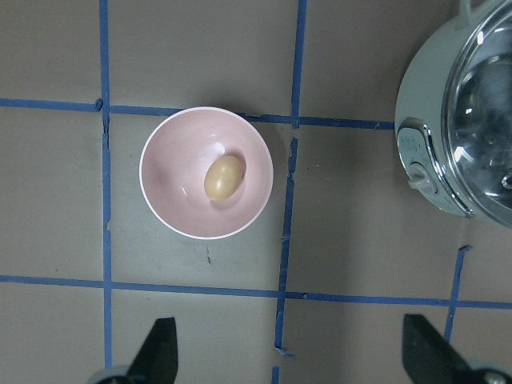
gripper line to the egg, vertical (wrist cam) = 43 mm up
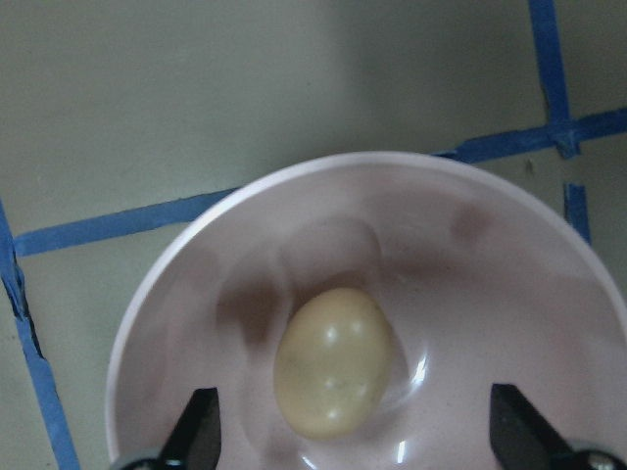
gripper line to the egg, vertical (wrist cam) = 15 mm up
